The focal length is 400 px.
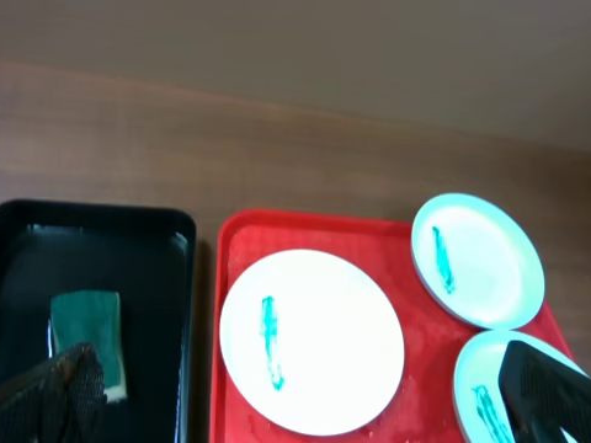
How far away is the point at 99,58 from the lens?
54.6 centimetres

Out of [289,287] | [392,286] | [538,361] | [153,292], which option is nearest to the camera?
[538,361]

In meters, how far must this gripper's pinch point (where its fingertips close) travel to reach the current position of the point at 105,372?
0.278

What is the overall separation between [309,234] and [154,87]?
0.318 meters

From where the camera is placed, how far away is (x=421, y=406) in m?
0.388

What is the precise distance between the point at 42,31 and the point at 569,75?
0.774 metres

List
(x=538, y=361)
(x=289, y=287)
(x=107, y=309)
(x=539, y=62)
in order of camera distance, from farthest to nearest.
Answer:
(x=539, y=62), (x=289, y=287), (x=107, y=309), (x=538, y=361)

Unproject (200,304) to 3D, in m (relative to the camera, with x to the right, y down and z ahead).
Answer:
(-0.095, 0.083, 0.399)

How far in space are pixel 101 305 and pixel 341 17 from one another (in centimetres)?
45.0

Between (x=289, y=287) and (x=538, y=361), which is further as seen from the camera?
(x=289, y=287)

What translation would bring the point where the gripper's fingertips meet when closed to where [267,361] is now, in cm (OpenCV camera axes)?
(-2.7, 9.8, 28.3)

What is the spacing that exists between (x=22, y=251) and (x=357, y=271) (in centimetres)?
33.7

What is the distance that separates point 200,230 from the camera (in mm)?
453

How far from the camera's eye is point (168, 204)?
46.4cm

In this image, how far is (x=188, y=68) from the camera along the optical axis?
0.569m

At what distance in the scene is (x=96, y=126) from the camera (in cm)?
51.1

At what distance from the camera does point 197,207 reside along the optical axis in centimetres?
47.2

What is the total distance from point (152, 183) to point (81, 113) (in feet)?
0.479

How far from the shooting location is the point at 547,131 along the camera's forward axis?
72.8cm

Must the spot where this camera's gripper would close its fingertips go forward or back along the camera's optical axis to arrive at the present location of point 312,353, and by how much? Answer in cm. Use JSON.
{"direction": "forward", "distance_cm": 29.8}

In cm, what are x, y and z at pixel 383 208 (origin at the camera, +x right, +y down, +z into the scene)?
(12.0, -1.8, 54.3)

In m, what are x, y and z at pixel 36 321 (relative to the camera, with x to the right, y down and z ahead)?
(-0.228, 0.088, 0.352)

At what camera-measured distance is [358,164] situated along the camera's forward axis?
58.6 cm

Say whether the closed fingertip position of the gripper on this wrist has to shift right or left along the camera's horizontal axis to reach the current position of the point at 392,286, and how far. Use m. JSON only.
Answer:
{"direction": "right", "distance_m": 0.112}

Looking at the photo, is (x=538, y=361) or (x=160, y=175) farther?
(x=160, y=175)

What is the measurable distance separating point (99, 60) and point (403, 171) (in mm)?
458

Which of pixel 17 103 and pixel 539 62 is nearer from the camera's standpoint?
pixel 17 103
